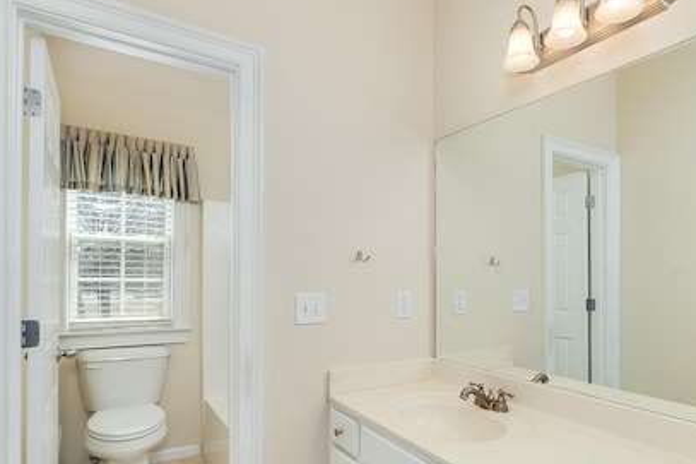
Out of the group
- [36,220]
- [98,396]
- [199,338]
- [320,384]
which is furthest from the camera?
[199,338]

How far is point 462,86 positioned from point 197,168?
208 cm

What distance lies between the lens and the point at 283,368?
1.63 m

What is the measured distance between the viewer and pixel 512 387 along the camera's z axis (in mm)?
1534

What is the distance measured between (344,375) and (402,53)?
150cm

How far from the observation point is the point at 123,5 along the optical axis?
4.99ft

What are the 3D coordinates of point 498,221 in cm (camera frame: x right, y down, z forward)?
(69, -4, 185)

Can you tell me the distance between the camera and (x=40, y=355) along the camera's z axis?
4.56 ft

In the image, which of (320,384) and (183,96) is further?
(183,96)

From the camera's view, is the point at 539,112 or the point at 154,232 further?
the point at 154,232

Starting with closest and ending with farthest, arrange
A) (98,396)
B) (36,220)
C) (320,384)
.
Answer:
(36,220) → (320,384) → (98,396)

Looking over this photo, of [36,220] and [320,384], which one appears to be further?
[320,384]

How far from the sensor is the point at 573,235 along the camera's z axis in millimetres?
1492

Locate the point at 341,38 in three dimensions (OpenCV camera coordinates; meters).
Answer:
(-0.01, -0.81, 1.92)

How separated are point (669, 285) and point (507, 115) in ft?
2.99

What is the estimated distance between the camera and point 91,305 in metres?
2.98

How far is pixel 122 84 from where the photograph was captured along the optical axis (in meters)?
2.75

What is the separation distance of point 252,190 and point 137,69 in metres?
1.38

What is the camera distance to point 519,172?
68.8 inches

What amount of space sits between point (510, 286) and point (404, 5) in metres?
1.41

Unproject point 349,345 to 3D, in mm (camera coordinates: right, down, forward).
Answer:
(15, 497, 1770)

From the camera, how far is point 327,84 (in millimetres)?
1862

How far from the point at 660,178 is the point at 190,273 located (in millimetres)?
2919
